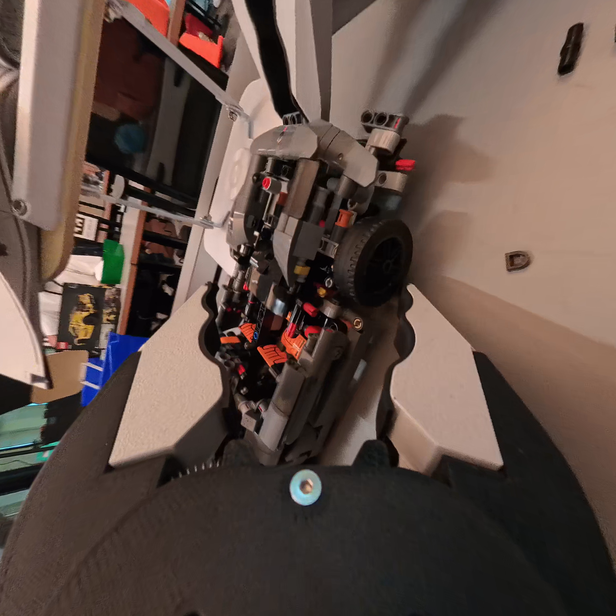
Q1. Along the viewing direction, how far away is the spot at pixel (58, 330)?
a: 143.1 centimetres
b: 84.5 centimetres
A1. a

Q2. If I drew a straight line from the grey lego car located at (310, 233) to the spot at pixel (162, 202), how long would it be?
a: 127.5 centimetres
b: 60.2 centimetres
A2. a

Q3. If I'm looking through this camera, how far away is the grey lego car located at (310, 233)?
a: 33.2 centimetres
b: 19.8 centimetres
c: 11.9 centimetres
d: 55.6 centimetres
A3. c

